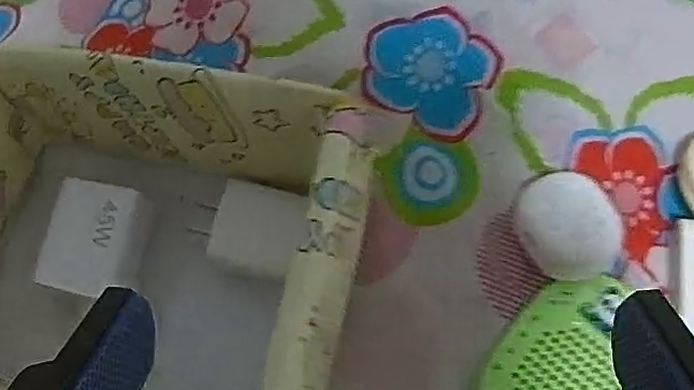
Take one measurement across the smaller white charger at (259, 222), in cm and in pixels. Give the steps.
Real size ≈ 4.0 cm
Edges: (245, 275), (269, 189)
Size in the image = sqrt((269 - 245)^2 + (275 - 189)^2) = 89 px
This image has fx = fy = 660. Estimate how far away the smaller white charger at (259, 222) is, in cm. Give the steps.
Distance from the camera = focal length * real size / size in the image = 660 * 4.0 / 89 = 29.7 cm
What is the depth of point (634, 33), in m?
0.364
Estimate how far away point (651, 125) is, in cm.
33.6
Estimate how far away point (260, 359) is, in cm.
27.9
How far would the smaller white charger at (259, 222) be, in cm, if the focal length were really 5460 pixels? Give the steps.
Distance from the camera = focal length * real size / size in the image = 5460 * 4.0 / 89 = 245.4 cm
